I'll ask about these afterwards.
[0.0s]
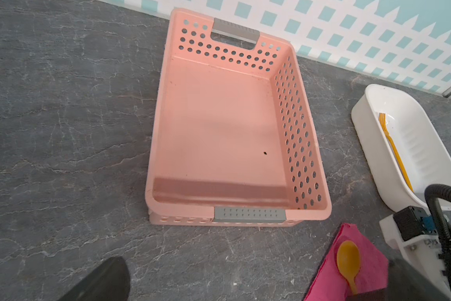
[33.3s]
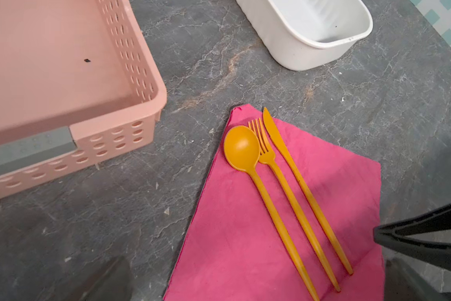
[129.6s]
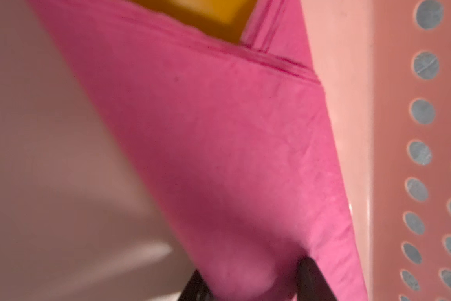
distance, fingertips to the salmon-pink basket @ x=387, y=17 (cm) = 10
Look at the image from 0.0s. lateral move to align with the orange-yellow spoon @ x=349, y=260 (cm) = right by 13
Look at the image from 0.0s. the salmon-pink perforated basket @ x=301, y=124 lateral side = right
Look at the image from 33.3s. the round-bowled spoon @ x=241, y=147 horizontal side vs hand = left
